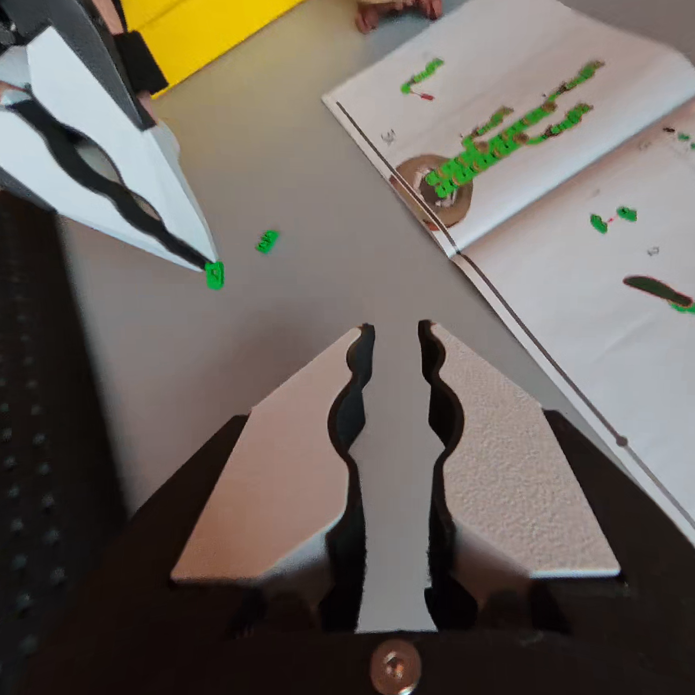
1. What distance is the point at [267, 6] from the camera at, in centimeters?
42.2 cm
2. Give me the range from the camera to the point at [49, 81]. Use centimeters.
19.0 cm
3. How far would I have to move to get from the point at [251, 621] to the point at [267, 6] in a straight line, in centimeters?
50.4 cm
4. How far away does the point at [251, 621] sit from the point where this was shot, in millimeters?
63 mm
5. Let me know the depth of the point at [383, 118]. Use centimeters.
32.3 cm
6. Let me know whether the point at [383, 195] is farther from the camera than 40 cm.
No
